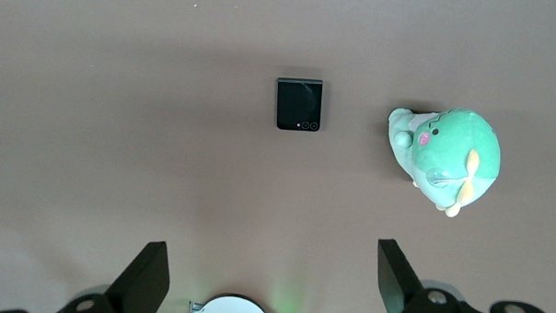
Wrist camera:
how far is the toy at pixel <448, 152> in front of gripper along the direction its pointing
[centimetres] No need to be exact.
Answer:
The remaining forward travel before the fingers are even with the toy at pixel <448, 152> is 25 cm.
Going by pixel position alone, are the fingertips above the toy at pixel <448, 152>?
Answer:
No.
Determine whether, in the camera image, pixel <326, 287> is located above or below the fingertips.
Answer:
Pixel <326, 287> appears below the fingertips in the camera image.
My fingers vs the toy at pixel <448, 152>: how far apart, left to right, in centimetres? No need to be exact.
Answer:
The lateral move that lines the hand up with the toy at pixel <448, 152> is 19 cm right.
